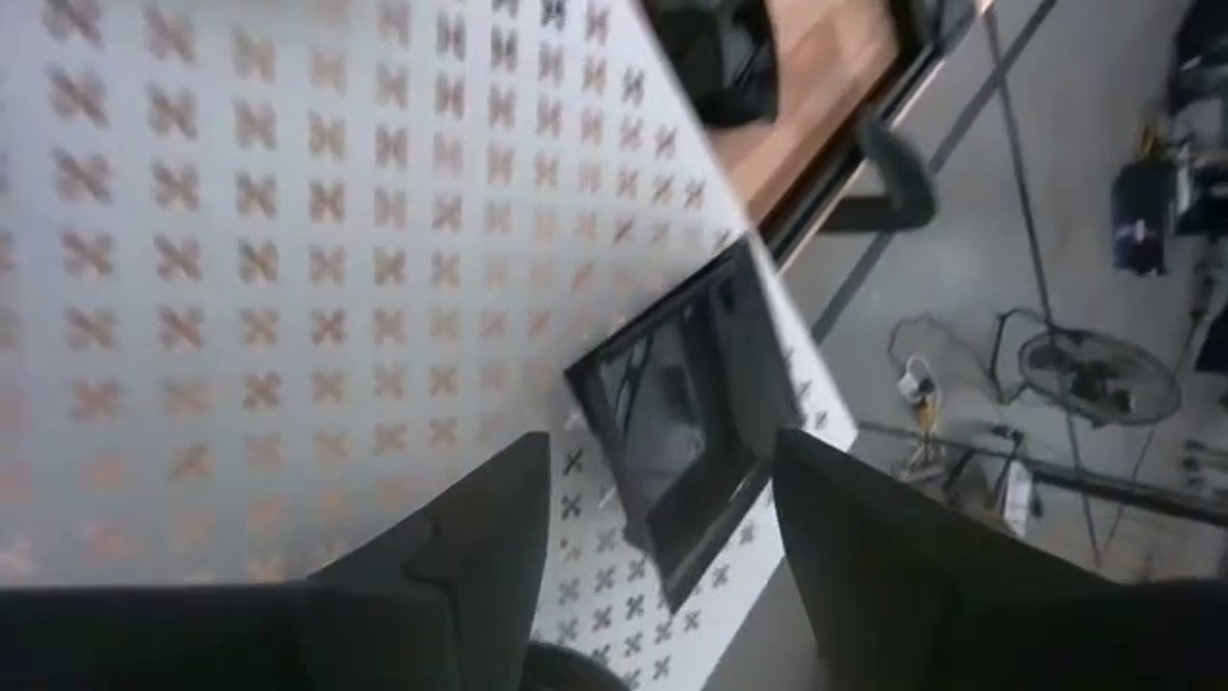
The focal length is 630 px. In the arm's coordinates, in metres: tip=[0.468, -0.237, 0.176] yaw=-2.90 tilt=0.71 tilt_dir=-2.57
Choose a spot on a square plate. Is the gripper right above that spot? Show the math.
Square plate: pixel (670, 415)
Where the gripper would land: (571, 422)
Gap right in the image ≈ 0.021 m
Gap up in the image ≈ 0.000 m
Image right, in the arm's axes = (cos(yaw), sin(yaw)) = (cos(-2.90), sin(-2.90)) = (-0.971, -0.239)
Image up, in the arm's axes = (-sin(yaw), cos(yaw)) = (0.239, -0.971)
Move = gap right × image right + gap up × image up = 0.021 × (-0.971, -0.239) + 0.000 × (0.239, -0.971) = (-0.020, -0.005) m
New position = tip + move = (0.468, -0.237) + (-0.020, -0.005) = (0.448, -0.242) m
Distance to move = √((-0.020)² + (-0.005)²) = 0.021 m
Lined up (within 0.02 m)? 0.021 ≥ 0.02, so no
